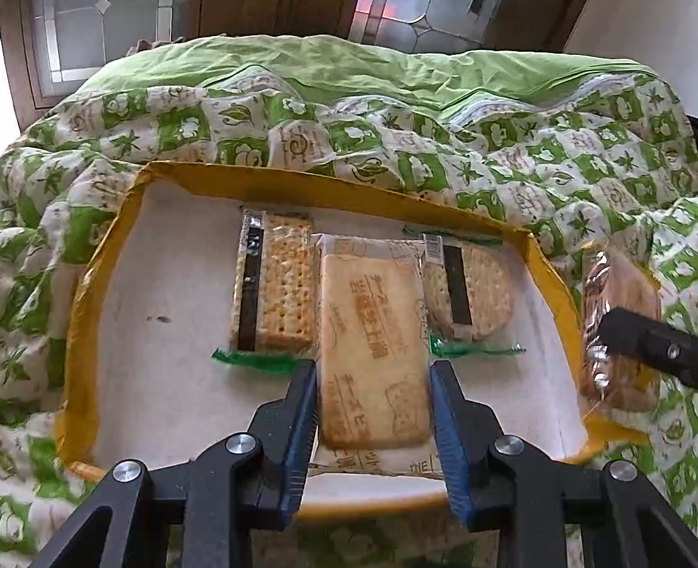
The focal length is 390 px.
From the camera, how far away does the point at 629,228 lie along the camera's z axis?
0.937 feet

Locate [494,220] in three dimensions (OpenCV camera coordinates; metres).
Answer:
(0.112, -0.049, 0.281)

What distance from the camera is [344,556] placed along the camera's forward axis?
0.502ft

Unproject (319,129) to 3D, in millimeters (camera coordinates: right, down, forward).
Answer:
(-23, -118, 279)

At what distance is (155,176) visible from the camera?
0.711 ft

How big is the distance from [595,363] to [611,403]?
0.79 inches

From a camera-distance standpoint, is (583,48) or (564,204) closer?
(564,204)

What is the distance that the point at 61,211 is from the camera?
0.585ft

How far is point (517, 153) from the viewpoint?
15.47 inches

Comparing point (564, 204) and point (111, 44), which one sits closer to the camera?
point (564, 204)

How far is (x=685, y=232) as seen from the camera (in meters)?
0.259

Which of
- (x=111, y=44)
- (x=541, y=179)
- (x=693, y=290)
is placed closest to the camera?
(x=693, y=290)

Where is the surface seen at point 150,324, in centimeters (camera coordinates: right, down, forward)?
(-11.4, 2.4, 20.0)

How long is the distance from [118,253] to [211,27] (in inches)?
34.43

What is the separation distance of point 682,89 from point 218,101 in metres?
0.955

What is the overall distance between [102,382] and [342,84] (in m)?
0.391

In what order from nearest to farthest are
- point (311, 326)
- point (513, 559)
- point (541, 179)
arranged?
point (513, 559), point (311, 326), point (541, 179)

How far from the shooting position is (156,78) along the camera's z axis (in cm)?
33.6

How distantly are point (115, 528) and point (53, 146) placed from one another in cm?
32.2

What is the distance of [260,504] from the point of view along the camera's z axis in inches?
2.68

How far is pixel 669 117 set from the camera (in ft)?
1.031

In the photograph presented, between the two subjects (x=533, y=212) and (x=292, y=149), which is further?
(x=533, y=212)

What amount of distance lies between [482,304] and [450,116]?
274 mm
